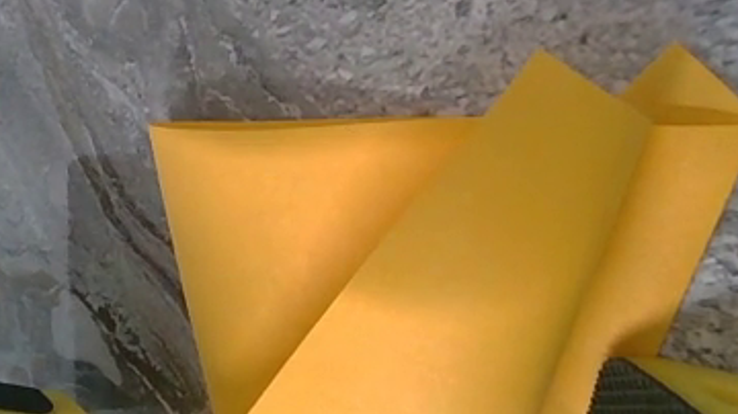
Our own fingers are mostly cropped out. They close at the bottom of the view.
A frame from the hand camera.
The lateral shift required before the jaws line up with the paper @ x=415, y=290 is 12 mm to the right.
